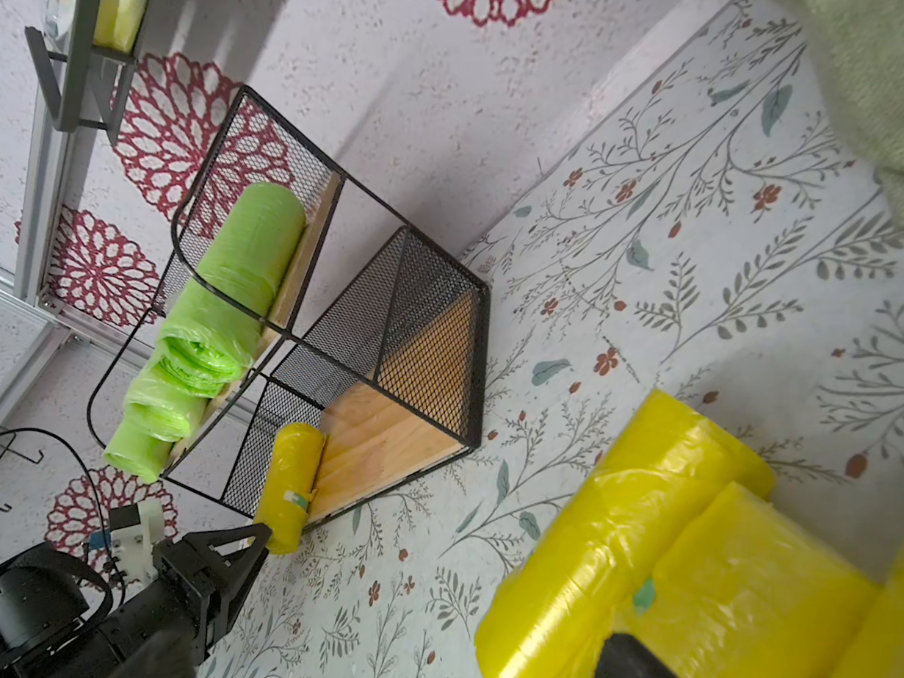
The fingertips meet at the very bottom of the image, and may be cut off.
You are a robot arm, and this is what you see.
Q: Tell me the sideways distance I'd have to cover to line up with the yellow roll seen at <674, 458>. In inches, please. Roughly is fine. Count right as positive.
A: 4
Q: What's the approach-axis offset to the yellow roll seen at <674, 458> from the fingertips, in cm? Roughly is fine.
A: 9
